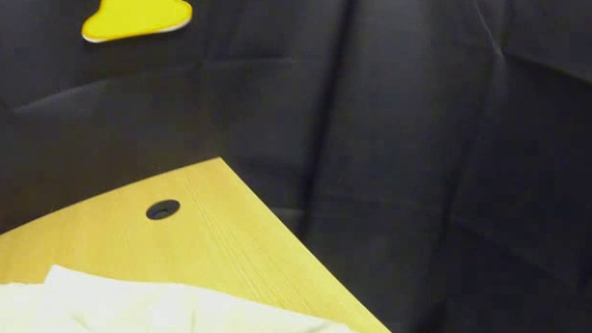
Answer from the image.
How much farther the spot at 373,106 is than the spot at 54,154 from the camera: 13.7 cm.
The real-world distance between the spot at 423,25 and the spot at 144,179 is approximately 57.3 cm.
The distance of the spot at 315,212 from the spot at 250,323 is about 43.6 cm.
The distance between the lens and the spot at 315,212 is 66.5 cm.
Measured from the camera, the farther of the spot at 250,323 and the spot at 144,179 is the spot at 144,179.
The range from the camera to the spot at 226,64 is 50.6 cm.
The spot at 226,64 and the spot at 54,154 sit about 33.4 cm from each other.
